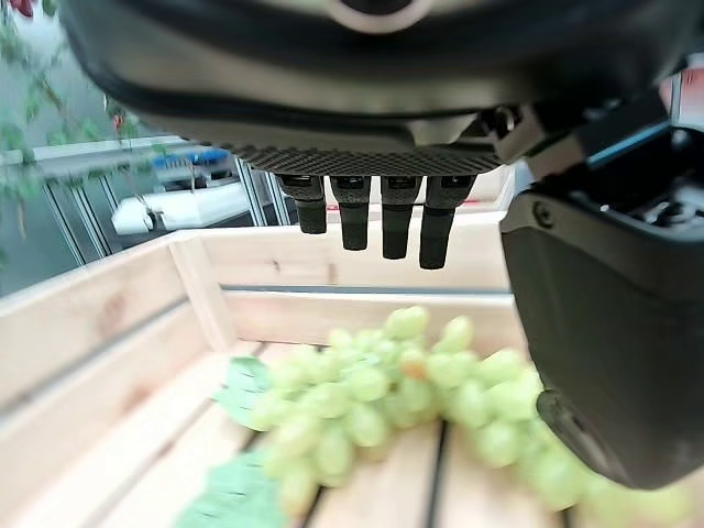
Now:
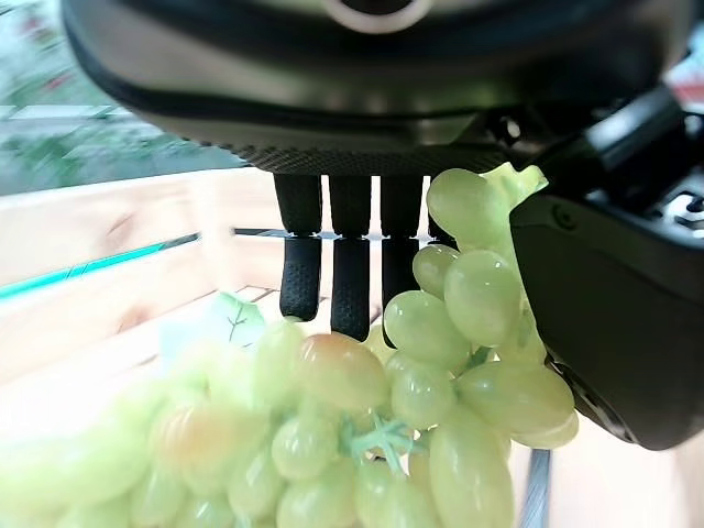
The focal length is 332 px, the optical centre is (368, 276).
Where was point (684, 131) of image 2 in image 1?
on the gripper
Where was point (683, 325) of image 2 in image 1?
on the gripper
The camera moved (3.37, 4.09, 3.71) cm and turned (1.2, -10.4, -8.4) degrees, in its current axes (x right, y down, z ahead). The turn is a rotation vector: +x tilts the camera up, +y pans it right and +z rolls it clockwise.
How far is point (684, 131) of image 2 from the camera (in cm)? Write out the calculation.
Match in image 1: it moves with the camera, so can't triangulate
Depth ≈ 4.8 cm
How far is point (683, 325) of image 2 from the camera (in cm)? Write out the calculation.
Match in image 1: it moves with the camera, so can't triangulate
Depth ≈ 4.8 cm
